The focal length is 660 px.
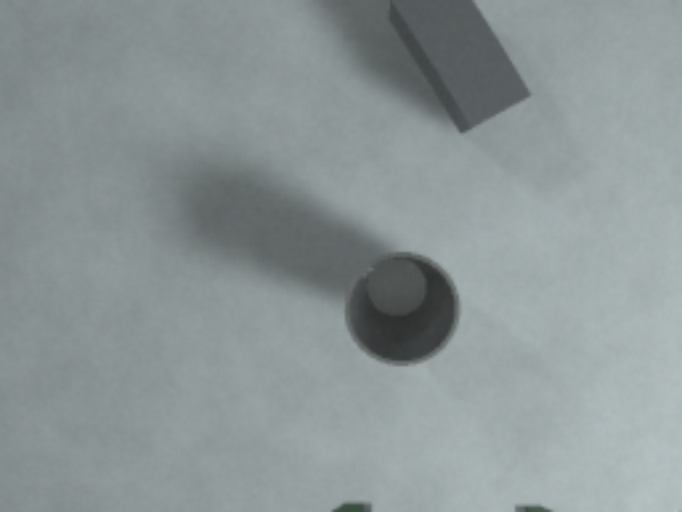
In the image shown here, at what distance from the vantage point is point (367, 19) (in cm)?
46.2

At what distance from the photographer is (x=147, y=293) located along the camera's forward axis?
1.612 ft

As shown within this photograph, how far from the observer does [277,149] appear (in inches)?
18.71

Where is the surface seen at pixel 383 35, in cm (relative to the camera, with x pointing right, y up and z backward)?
(2.9, 16.1, -46.3)

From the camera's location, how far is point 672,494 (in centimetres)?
49.0

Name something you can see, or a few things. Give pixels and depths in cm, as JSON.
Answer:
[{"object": "cup", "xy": [402, 309], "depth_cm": 48.0}, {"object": "block", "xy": [457, 51], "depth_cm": 40.9}]

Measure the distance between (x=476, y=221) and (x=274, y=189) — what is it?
5.83 inches

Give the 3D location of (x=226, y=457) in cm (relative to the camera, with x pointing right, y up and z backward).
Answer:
(-9.3, -15.9, -50.3)

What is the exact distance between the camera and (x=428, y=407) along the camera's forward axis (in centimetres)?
49.1

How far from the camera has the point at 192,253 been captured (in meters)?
0.49

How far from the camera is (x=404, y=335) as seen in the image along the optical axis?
1.438 ft

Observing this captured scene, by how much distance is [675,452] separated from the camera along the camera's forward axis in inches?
19.13
